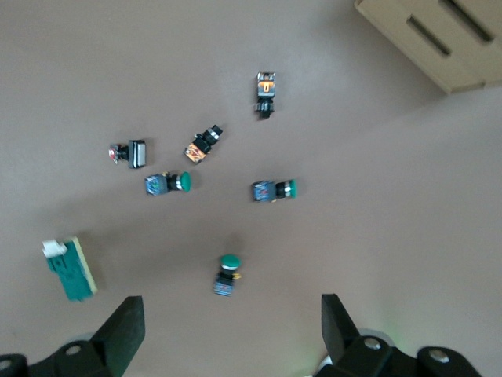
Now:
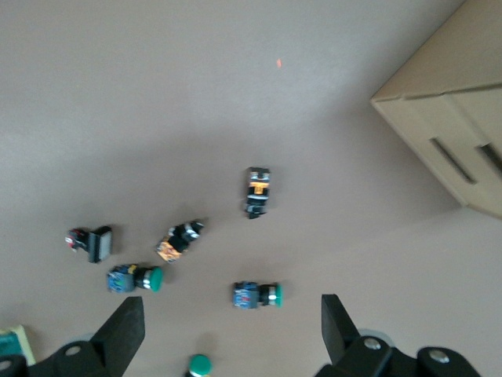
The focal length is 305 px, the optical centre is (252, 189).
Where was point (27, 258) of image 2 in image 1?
[76, 174]
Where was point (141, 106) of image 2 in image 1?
[162, 30]
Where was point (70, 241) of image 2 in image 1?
[112, 153]
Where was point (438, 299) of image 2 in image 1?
[436, 185]
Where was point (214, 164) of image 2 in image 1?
[227, 75]
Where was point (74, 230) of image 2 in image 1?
[114, 144]
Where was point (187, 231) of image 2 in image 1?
[210, 133]
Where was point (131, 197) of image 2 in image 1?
[159, 111]
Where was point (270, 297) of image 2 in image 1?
[285, 189]
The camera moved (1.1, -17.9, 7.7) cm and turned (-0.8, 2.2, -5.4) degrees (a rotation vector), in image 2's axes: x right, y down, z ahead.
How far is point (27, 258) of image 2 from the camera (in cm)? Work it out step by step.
Same point in image 1: (76, 174)
Lens distortion: small
Without the rotation = (76, 174) rotated by (0.8, -2.2, 5.4) degrees = (62, 152)
Parallax in y = 152 − 258 = -106 px
Pixels from centre = 152 − 189 = -37 px
Depth = (focal length × move down − pixels from centre × move ahead) / parallax = (305 × (-17.9) − (-37) × 7.7) / (-106) = (-5459.5 − (-284.9)) / (-106) = -5174.6 / (-106) = 48.8 cm
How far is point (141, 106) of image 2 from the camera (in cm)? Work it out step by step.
Same point in image 1: (162, 30)
Lens distortion: small
Without the rotation = (162, 30) rotated by (0.8, -2.2, 5.4) degrees = (164, 14)
Parallax in y = 14 − 106 = -92 px
Pixels from centre = 14 − 189 = -175 px
Depth = (focal length × move down − pixels from centre × move ahead) / parallax = (305 × (-17.9) − (-175) × 7.7) / (-92) = (-5459.5 − (-1347.5)) / (-92) = -4112 / (-92) = 44.7 cm
